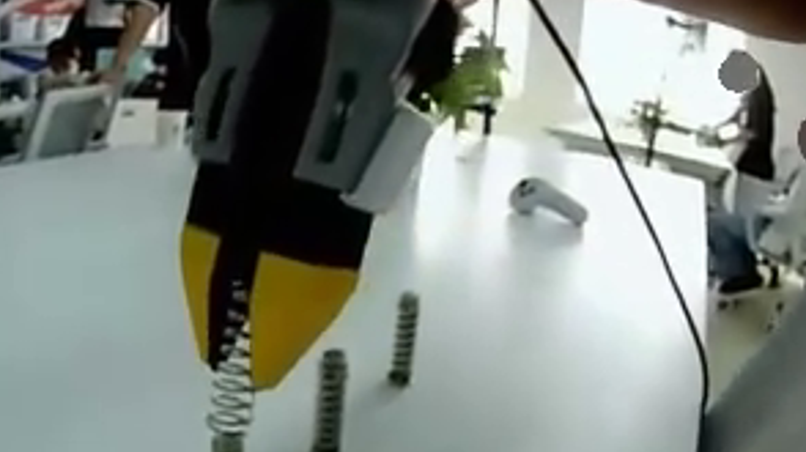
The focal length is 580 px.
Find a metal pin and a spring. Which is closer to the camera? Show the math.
Metal pin: at (409, 299), depth ≈ 34.7 cm
Spring: at (234, 376), depth ≈ 18.7 cm
Depths: 18.7 < 34.7
Closer: spring
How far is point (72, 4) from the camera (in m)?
4.53
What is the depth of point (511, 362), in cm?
40.4
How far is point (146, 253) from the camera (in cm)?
57.5
